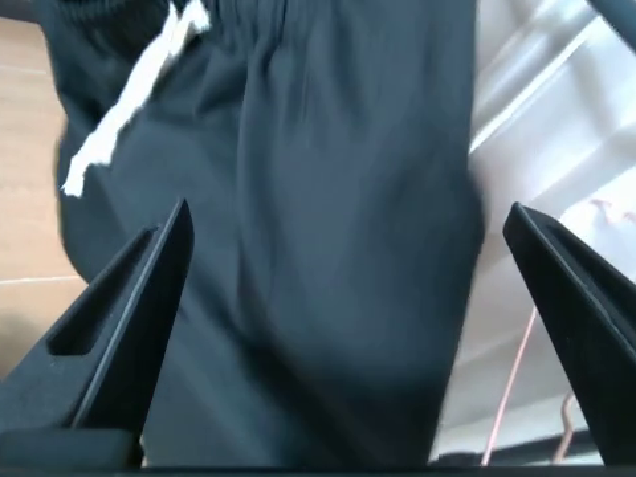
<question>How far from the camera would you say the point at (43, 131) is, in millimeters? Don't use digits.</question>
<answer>one thousand three hundred sixty-eight millimetres</answer>
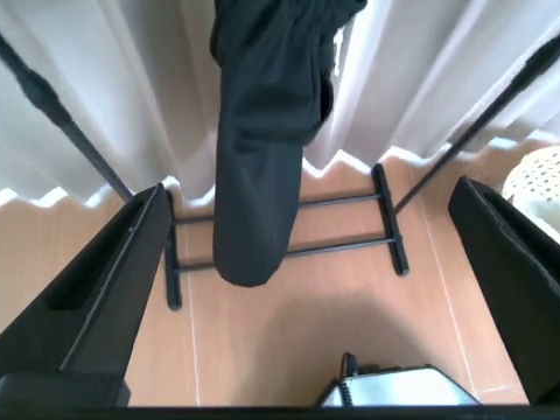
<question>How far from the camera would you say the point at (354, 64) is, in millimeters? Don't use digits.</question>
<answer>eight hundred fifty-three millimetres</answer>
